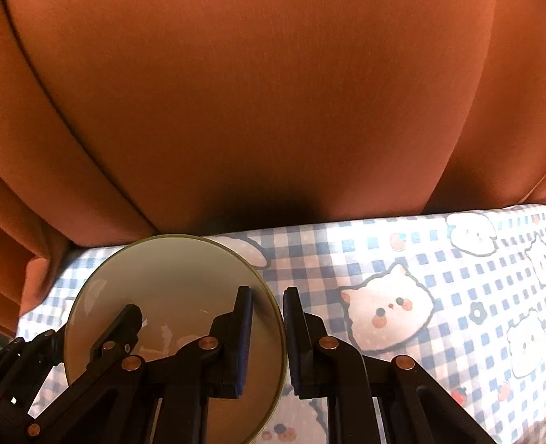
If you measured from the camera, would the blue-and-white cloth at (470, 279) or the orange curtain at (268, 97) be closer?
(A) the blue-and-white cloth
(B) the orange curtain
B

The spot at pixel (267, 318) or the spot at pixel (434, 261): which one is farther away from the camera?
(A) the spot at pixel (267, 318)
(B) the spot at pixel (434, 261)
B

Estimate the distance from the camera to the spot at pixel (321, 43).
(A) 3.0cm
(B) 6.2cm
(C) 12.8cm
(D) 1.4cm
C

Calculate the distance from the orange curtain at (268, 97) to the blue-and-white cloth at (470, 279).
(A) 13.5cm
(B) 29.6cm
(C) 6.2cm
B

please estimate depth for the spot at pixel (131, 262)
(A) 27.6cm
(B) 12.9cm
B

